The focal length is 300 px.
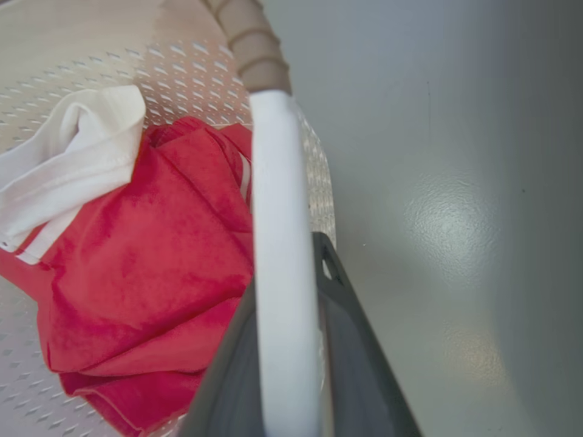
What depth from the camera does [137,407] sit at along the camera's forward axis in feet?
0.52

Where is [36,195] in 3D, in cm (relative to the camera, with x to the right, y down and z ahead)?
(-13.1, -1.2, 14.8)

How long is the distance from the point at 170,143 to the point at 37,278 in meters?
0.11

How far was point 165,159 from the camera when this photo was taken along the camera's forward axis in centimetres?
16.2

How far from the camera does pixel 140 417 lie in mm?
159

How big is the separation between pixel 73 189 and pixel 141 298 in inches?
2.64

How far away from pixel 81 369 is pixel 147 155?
0.12 metres

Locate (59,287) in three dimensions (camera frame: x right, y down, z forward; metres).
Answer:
(-0.130, 0.039, 0.162)

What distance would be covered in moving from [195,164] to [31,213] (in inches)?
3.50

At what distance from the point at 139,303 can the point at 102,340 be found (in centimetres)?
2.8

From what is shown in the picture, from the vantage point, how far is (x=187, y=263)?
6.09 inches

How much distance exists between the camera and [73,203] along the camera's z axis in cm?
15.4

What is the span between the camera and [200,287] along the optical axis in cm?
15.4

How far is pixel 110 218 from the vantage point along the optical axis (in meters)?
0.16

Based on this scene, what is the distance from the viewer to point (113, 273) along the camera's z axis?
0.509 feet

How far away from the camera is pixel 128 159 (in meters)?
0.15

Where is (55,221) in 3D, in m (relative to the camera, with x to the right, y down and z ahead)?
(-0.130, 0.002, 0.159)
